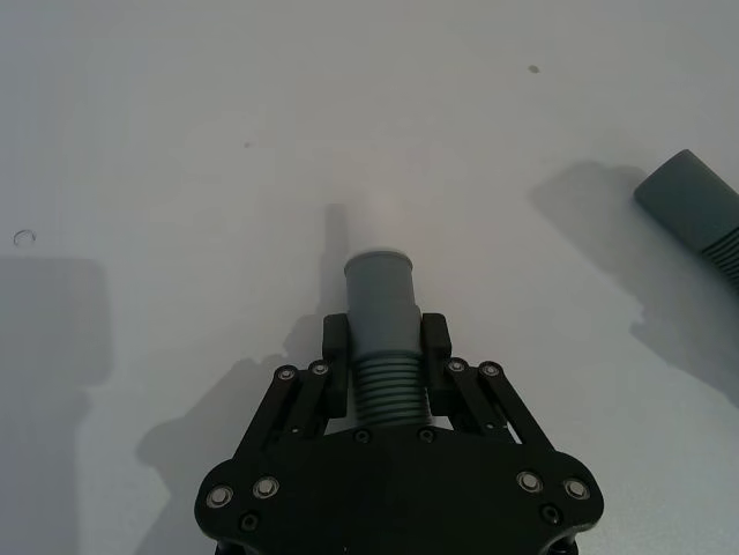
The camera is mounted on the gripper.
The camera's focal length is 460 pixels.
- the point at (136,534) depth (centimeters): 14.2
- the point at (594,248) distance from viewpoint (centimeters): 22.3
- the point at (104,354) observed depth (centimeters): 15.9
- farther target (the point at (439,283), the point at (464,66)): point at (464,66)
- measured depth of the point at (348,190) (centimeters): 20.7
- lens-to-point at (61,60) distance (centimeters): 20.0
